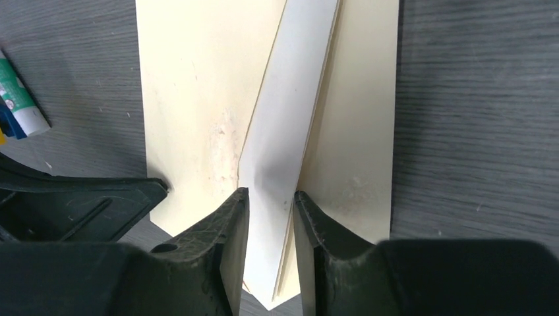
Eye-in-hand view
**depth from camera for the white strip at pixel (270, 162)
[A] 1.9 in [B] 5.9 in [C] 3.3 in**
[B]

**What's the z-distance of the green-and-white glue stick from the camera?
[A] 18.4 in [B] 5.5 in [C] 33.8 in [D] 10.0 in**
[D]

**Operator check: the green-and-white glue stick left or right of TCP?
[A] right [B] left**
[B]

